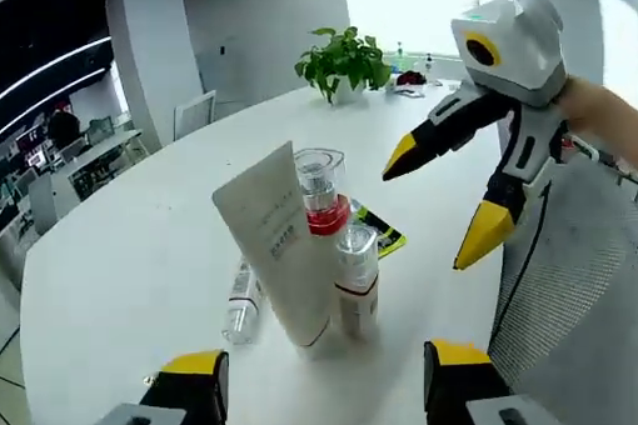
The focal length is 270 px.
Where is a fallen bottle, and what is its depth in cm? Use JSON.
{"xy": [242, 303], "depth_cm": 25.9}
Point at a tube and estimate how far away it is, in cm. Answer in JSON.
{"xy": [275, 239], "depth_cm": 14.3}
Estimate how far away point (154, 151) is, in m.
2.460
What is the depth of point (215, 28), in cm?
247.5
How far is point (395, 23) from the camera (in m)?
1.766
